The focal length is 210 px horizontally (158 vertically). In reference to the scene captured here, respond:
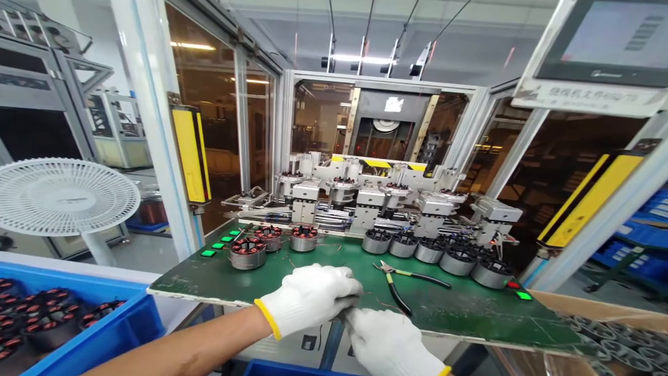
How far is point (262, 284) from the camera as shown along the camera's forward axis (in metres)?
0.44

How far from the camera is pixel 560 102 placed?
37.8cm

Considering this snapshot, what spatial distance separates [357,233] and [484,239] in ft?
1.01

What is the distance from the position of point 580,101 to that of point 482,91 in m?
0.77

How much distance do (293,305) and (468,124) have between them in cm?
121.0

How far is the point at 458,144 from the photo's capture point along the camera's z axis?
3.559 feet

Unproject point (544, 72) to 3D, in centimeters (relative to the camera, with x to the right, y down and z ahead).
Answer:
(32.8, -23.5, 36.4)

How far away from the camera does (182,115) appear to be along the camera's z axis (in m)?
0.42

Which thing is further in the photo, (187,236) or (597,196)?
(187,236)

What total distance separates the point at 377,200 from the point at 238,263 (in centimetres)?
34.0

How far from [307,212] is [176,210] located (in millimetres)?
312

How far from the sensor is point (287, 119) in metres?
1.16

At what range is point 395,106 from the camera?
0.69 meters

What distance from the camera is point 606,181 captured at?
0.40 metres

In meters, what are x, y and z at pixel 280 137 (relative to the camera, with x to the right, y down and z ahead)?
(-0.285, -0.345, 1.176)

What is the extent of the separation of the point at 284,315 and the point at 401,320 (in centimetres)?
15.2

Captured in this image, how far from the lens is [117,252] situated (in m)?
1.77

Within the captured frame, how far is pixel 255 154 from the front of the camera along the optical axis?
3.29m

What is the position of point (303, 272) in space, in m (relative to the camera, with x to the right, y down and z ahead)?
(-0.040, 0.148, 0.267)

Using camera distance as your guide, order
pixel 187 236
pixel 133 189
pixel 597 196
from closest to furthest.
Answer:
pixel 597 196, pixel 187 236, pixel 133 189

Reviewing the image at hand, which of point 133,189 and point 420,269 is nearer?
point 420,269

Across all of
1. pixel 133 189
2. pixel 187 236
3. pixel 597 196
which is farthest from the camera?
pixel 133 189
